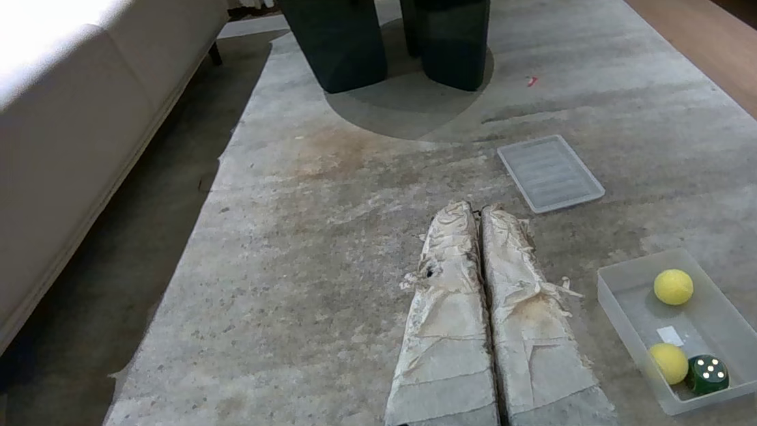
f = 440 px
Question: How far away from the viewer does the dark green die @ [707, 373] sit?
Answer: Maybe 0.673 m.

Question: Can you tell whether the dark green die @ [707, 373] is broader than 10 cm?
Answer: No

